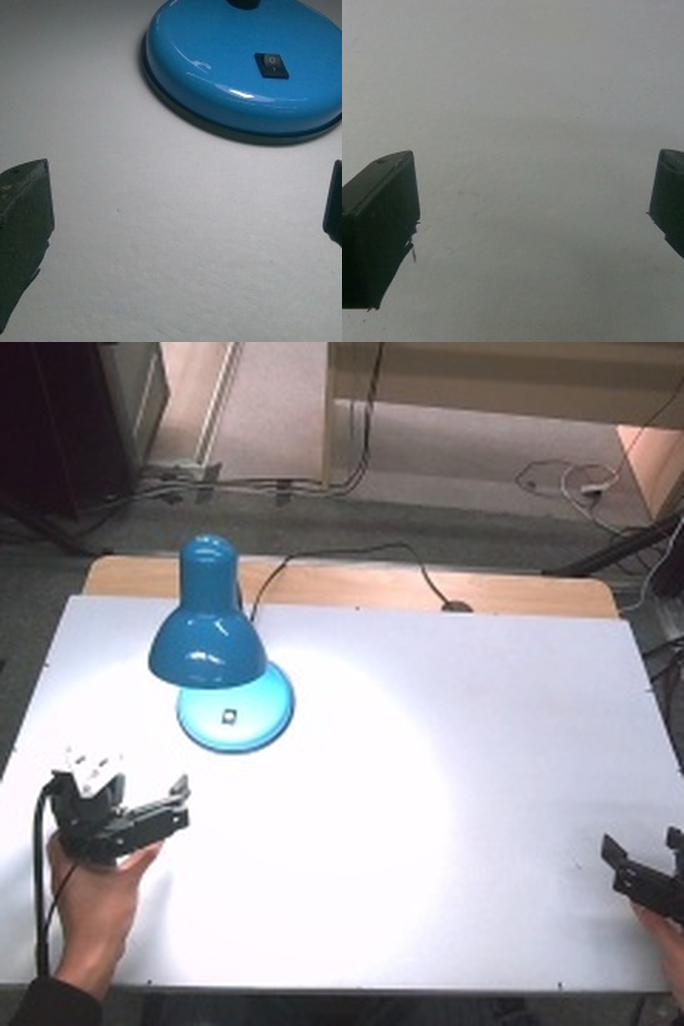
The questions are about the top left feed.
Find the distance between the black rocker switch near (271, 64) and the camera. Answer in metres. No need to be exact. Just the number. 0.18
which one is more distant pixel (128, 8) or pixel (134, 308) pixel (128, 8)
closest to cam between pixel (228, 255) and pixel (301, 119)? pixel (228, 255)
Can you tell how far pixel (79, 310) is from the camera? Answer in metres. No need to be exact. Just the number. 0.12
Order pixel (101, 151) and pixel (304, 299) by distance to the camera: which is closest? pixel (304, 299)
